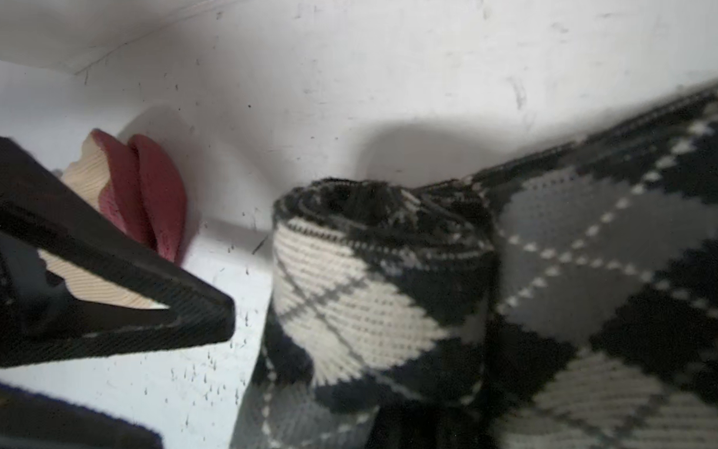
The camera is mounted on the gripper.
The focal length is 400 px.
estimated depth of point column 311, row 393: 9.0 cm
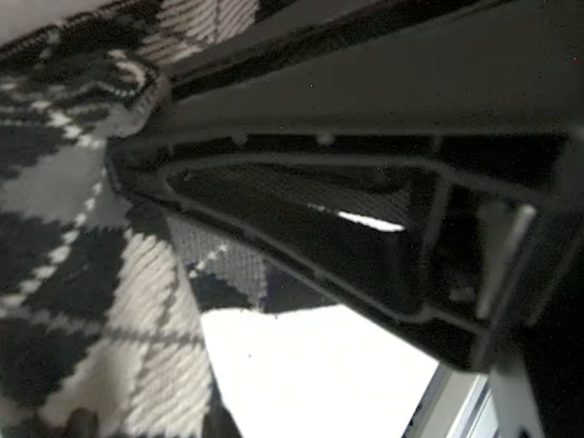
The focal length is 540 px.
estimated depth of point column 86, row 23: 10.0 cm
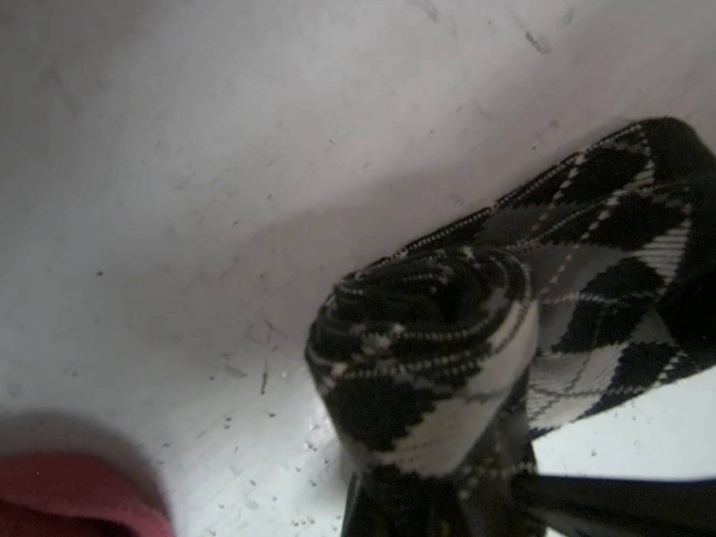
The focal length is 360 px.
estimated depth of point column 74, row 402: 11.4 cm
